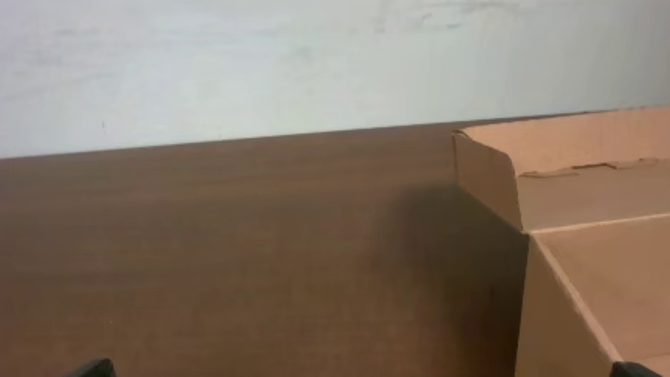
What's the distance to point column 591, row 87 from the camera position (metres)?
0.585 metres.

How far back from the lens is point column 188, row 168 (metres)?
0.585 metres.

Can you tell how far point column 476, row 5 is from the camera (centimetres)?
54.6 centimetres.

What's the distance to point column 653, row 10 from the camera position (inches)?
21.1 inches.

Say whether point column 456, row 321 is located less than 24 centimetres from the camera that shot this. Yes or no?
No.

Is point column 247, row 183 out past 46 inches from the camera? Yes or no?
No.

